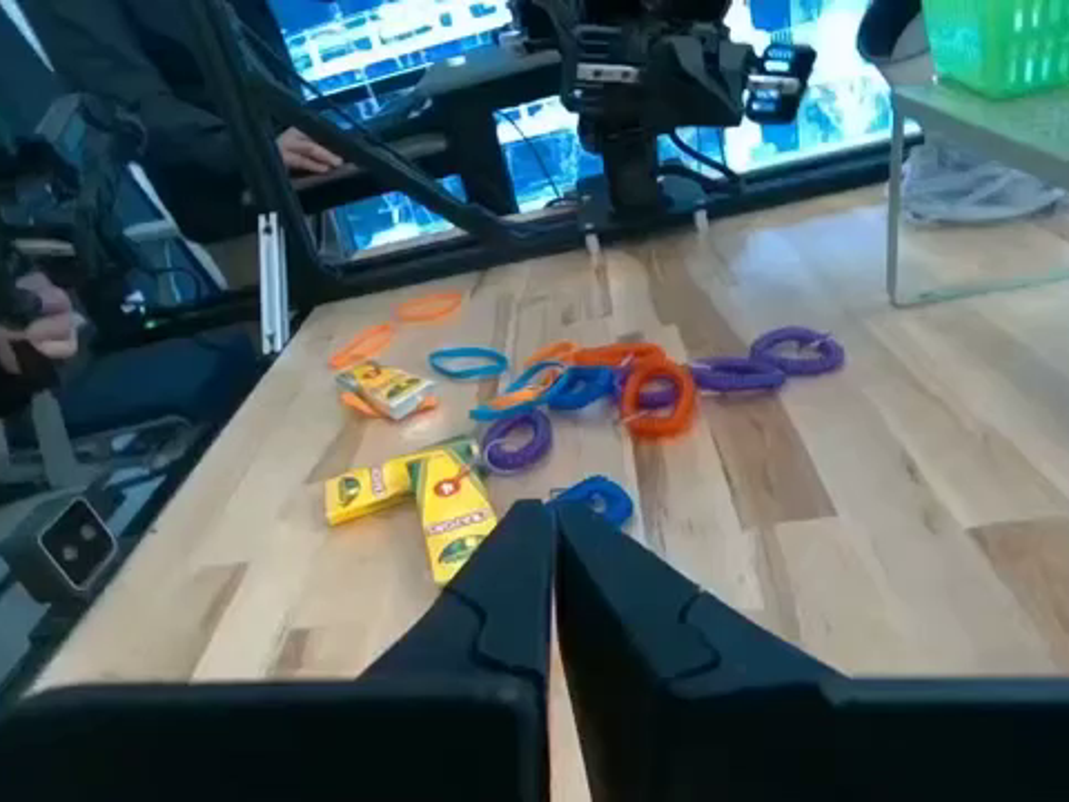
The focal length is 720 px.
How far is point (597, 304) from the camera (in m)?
0.605
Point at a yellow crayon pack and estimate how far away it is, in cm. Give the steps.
Location: (457, 513)
Edges: (422, 521), (490, 507)
Span in the image = √((490 - 422)² + (521 - 507)²) = 69 px
Actual span ≈ 3.6 cm
Depth = focal length × actual span / span in the image = 720 × 3.6 / 69 = 37.6 cm
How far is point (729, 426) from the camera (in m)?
0.407
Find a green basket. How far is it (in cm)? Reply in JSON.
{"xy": [1016, 45], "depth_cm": 32.9}
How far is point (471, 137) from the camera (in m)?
1.104
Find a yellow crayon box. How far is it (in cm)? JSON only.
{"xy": [368, 491], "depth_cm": 42.2}
